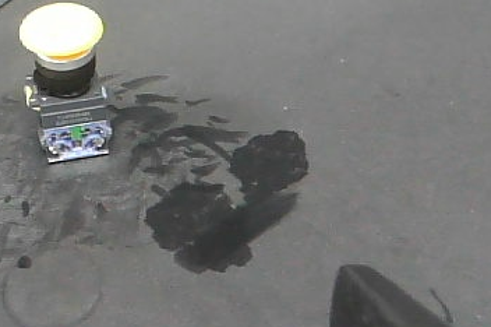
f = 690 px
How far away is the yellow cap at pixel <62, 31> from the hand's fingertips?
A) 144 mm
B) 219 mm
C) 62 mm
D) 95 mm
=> B
